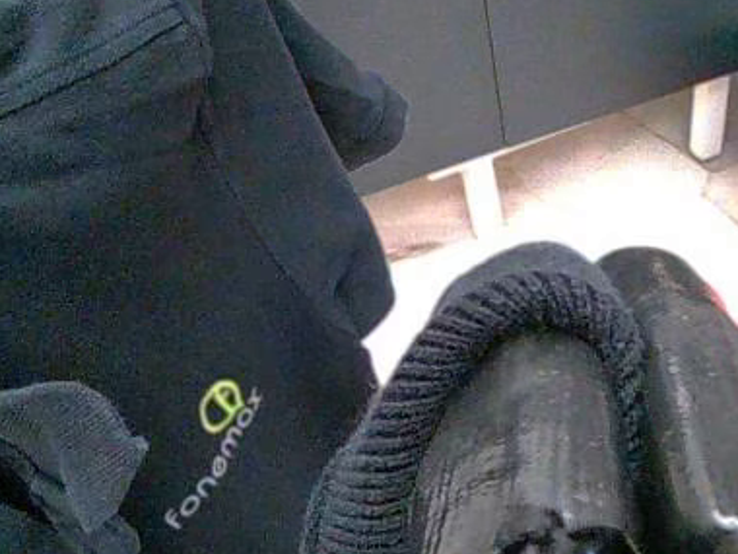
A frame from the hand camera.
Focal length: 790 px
**What depth does the camera see the point at (707, 18) at? Measure in cm.**
About 95.7 cm.

**What depth does the camera see the point at (406, 496) at? Measure in cm.**
About 7.5 cm.

**What depth does the camera see the point at (424, 440) at? Measure in cm.**
About 7.2 cm.

**What depth does the camera see the point at (364, 269) at? Measure in cm.**
About 38.2 cm.

**What depth does the camera see the point at (49, 502) at? Measure in cm.**
About 23.3 cm.

